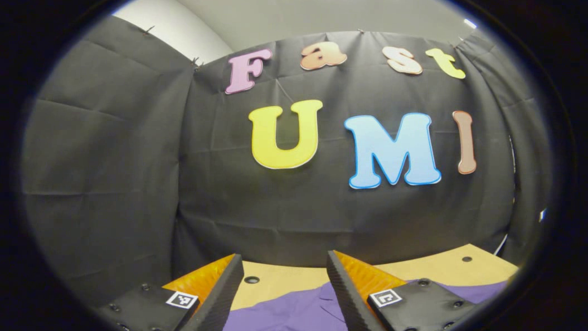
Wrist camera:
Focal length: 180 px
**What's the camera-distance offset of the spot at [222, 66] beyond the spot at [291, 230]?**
0.103 m.

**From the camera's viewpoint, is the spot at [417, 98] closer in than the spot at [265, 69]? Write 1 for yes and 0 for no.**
1

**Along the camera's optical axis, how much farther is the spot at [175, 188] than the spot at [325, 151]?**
0.062 m.

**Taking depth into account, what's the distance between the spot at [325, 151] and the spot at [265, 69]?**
0.318 m.

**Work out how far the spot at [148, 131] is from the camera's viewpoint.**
0.342 m.

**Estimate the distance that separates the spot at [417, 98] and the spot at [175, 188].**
0.692 m.

